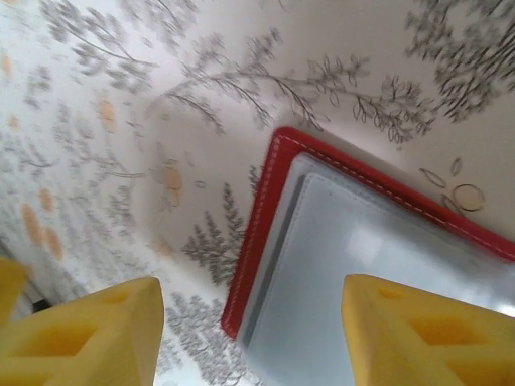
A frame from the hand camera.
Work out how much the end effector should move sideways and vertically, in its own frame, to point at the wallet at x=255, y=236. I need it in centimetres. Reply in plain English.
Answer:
You'd move 0.2 centimetres to the right and 2.8 centimetres down.
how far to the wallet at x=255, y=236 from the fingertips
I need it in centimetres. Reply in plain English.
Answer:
Roughly 6.4 centimetres.
